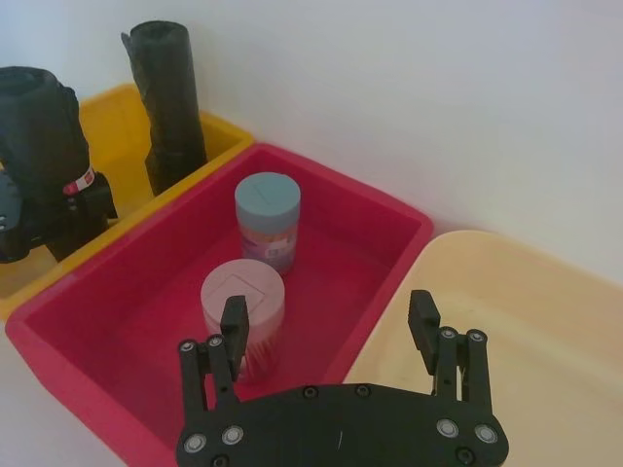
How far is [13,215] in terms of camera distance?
23.7 cm

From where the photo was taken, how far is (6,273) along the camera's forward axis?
30.8 cm

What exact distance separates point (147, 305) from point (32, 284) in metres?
0.086

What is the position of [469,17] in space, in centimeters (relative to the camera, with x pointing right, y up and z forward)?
(8.9, 12.2, 21.5)

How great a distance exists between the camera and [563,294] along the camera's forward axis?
27.1 cm

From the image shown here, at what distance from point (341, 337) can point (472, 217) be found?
0.137m

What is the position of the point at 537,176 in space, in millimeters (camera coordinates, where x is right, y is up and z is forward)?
(146, 37, 246)

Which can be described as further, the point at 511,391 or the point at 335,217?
the point at 335,217

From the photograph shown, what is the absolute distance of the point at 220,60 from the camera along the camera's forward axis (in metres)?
0.338

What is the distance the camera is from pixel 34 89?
212 mm

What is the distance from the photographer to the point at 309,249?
0.355m

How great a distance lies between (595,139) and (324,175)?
0.189 meters

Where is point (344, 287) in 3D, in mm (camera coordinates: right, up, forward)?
(26, -46, 330)

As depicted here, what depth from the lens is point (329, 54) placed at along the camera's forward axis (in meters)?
0.278

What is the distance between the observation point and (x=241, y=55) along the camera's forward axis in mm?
321

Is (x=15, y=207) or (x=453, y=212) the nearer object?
(x=15, y=207)

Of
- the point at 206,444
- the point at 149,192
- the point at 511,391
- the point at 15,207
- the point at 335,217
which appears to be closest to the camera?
the point at 206,444

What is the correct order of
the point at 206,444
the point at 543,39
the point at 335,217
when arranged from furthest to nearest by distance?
the point at 335,217 > the point at 543,39 > the point at 206,444

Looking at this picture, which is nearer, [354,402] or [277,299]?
[354,402]

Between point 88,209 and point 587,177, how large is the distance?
1.085ft

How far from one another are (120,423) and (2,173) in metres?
0.192

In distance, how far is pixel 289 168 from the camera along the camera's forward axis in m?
0.342

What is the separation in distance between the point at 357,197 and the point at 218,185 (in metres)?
0.116
